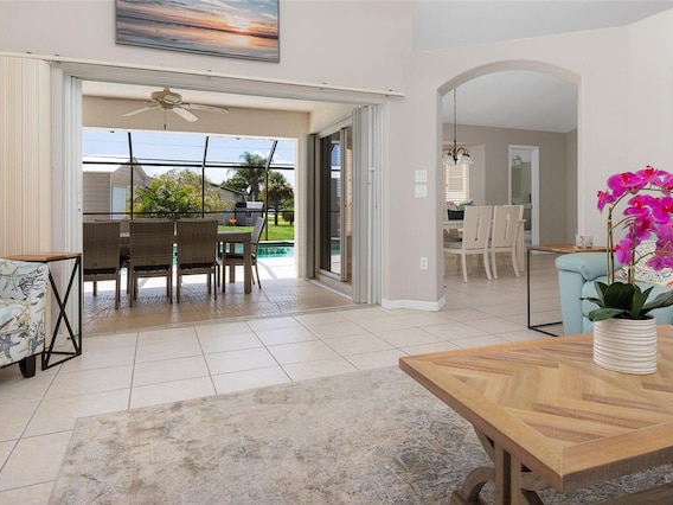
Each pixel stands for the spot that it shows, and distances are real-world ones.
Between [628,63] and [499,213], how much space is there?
2.92 meters

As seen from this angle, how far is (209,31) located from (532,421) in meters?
3.77

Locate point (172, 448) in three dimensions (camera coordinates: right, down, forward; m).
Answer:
(-0.66, 0.79, 1.95)

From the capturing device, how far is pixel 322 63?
167 inches

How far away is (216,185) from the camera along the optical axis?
10677 mm

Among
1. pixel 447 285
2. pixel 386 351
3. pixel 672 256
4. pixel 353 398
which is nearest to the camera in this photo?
pixel 672 256

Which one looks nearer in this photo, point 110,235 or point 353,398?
point 353,398

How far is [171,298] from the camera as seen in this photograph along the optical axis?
207 inches

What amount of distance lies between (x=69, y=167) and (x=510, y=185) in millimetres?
8267

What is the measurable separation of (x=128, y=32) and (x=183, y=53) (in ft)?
1.30

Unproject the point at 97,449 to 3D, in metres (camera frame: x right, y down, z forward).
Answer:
(-0.95, 0.79, 1.95)

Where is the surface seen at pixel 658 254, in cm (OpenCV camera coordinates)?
(98, 1, 143)

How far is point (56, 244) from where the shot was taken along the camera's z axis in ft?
11.5

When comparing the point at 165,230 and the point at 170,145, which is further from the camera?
the point at 170,145

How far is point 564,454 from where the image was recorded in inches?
38.4

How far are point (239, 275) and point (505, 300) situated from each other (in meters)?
4.01

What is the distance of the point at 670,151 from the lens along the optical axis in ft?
11.6

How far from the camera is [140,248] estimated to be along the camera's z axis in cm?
497

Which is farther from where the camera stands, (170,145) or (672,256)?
(170,145)

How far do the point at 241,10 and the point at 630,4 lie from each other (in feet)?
12.9

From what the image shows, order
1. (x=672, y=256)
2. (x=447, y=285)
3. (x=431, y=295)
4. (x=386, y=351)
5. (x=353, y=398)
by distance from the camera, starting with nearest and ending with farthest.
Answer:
(x=672, y=256) → (x=353, y=398) → (x=386, y=351) → (x=431, y=295) → (x=447, y=285)

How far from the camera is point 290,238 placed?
11.6 meters

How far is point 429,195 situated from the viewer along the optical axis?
4511 mm
